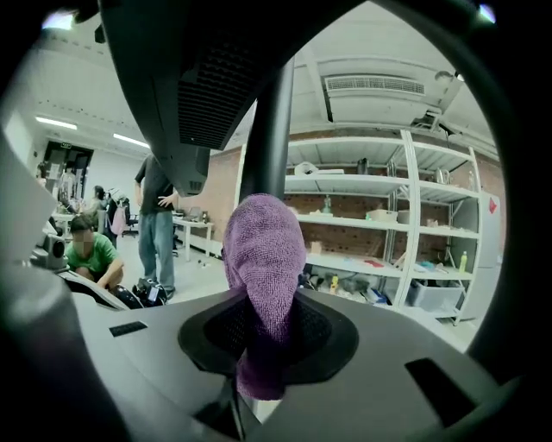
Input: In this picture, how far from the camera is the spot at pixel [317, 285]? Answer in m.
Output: approximately 1.469 metres
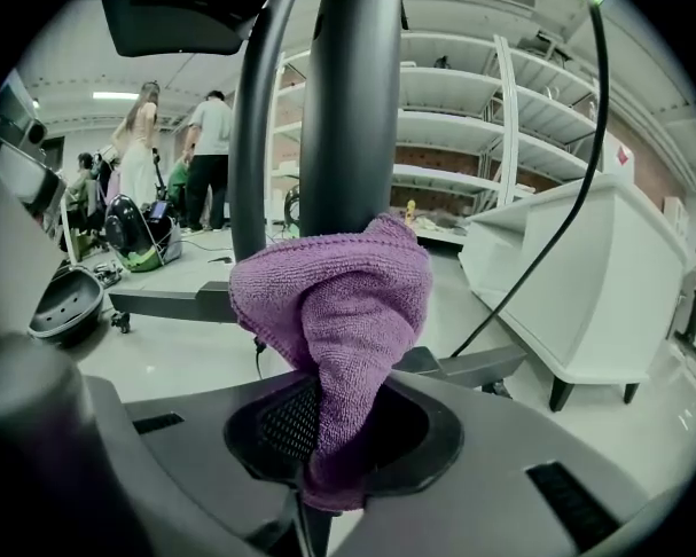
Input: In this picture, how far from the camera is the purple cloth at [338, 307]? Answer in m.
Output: approximately 0.085 metres
